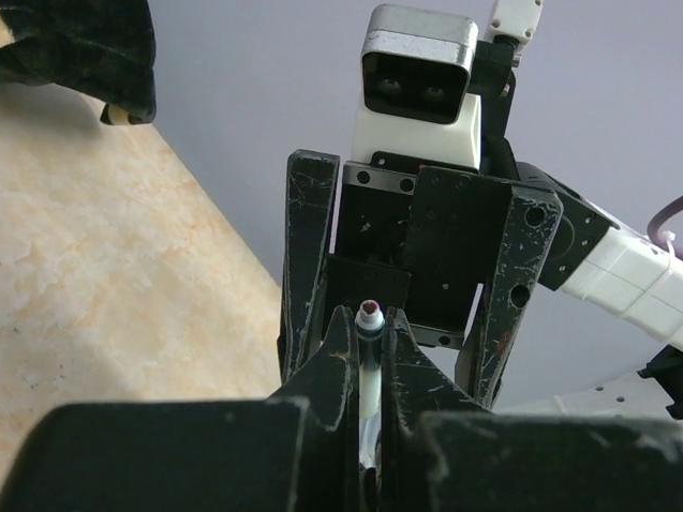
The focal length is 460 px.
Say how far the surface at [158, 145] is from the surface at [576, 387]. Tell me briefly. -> Just about 69.8 cm.
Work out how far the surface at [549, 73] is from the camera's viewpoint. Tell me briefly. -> Roughly 57.3 cm from the viewpoint.
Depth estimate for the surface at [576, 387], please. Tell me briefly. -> Estimated at 69.7 cm.
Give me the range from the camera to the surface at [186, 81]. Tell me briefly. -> Approximately 67.7 cm.
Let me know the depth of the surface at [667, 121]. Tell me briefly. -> 56.0 cm, roughly.
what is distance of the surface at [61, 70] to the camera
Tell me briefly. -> 35.1 cm from the camera.
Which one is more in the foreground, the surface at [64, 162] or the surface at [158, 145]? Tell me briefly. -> It looks like the surface at [64, 162] is nearer.
